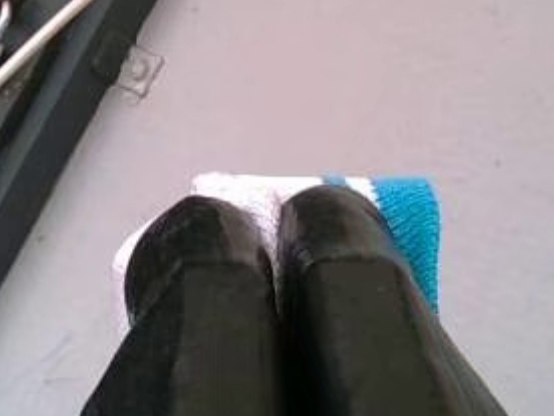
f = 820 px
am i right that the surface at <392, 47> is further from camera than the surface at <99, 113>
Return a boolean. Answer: false
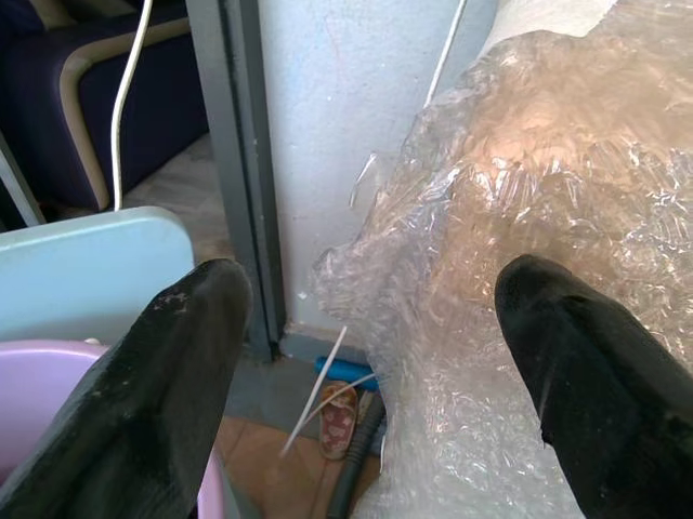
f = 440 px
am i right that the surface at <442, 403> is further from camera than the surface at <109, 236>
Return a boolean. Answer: false
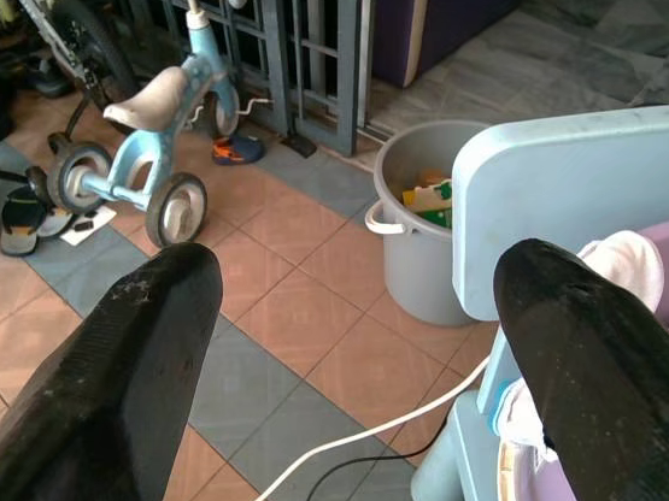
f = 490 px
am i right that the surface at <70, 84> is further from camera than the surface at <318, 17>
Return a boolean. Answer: true
